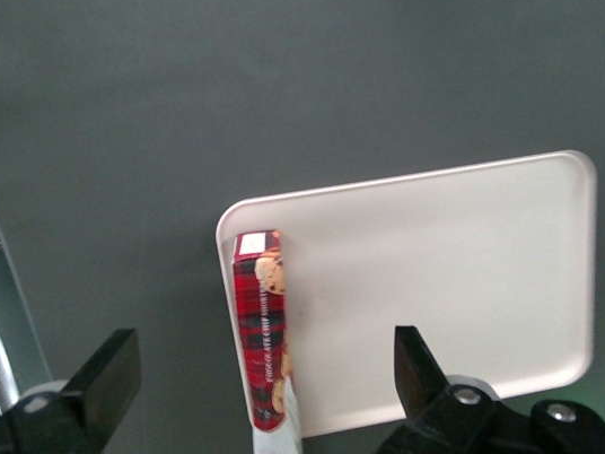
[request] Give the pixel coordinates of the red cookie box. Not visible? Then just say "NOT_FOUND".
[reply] (261, 325)
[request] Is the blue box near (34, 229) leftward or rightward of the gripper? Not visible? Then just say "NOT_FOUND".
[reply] NOT_FOUND
